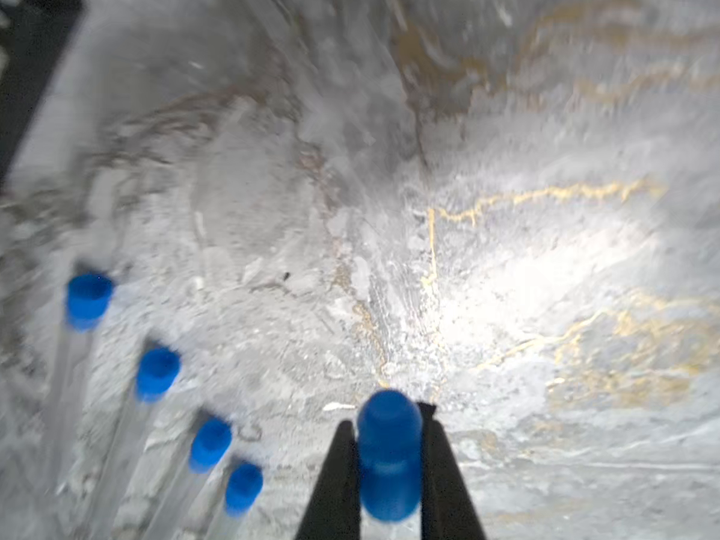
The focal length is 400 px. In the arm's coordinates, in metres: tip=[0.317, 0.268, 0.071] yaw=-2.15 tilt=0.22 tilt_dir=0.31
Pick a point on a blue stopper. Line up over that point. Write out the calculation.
Blue stopper: at (389, 422)
Spot straight below the gripper: (433, 299)
Offset right in the image ~ -0.002 m
Offset up in the image ~ 0.014 m, after correcting for the viewing angle (in raw pixels, the point is below the landing spot)
Image right, in the arm's axes = (cos(yaw), sin(yaw)) = (cos(-2.15), sin(-2.15)) = (-0.547, -0.837)
Image up, in the arm's axes = (-sin(yaw), cos(yaw)) = (0.837, -0.547)
Move = offset right * image right + offset up * image up = -0.002 * (-0.547, -0.837) + 0.014 * (0.837, -0.547) = (0.013, -0.006) m
New position = tip + move = (0.317, 0.268) + (0.013, -0.006) = (0.330, 0.262) m
Distance to move = sqrt(0.013**2 + (-0.006)**2) = 0.014 m
Lined up already (within 0.02 m)? 0.014 < 0.02, so yes
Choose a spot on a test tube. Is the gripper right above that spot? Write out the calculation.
Test tube: at (156, 375)
Spot straight below the gripper: (433, 299)
Offset right in the image ~ -0.122 m
Offset up in the image ~ -0.042 m
Image right, in the arm's axes = (cos(yaw), sin(yaw)) = (cos(-2.15), sin(-2.15)) = (-0.547, -0.837)
Image up, in the arm's axes = (-sin(yaw), cos(yaw)) = (0.837, -0.547)
Move = offset right * image right + offset up * image up = -0.122 * (-0.547, -0.837) + (-0.042) * (0.837, -0.547) = (0.032, 0.125) m
New position = tip + move = (0.317, 0.268) + (0.032, 0.125) = (0.349, 0.393) m
Distance to move = sqrt(0.032**2 + 0.125**2) = 0.129 m
Lined up (within 0.02 m)? 0.129 >= 0.02, so no
